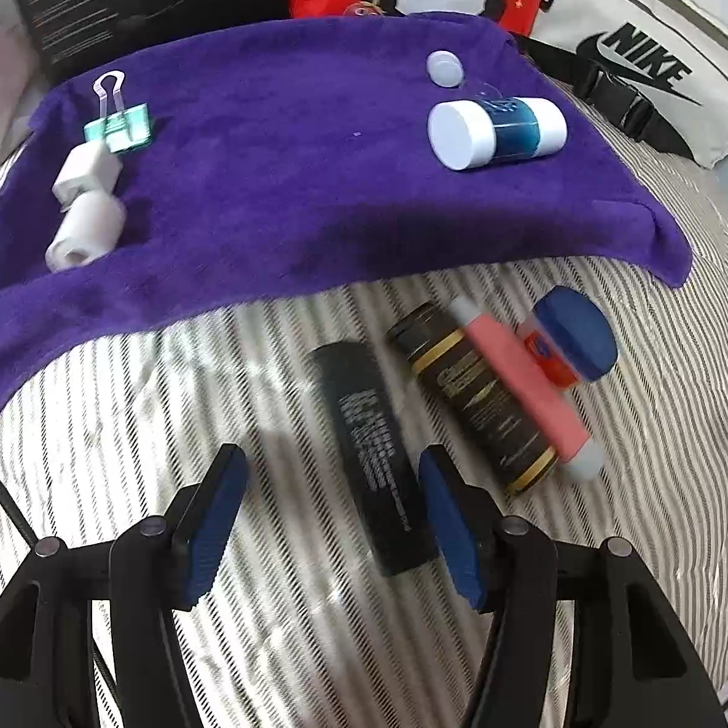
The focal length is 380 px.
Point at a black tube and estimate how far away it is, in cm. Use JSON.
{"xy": [375, 458], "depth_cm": 11.6}
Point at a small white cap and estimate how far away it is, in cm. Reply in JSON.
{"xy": [445, 68], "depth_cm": 18.9}
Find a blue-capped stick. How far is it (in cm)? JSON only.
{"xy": [571, 341], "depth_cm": 10.8}
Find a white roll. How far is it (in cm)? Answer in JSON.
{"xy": [89, 231], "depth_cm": 12.3}
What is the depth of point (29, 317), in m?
0.109
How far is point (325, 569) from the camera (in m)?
0.112
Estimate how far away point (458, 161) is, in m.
0.160
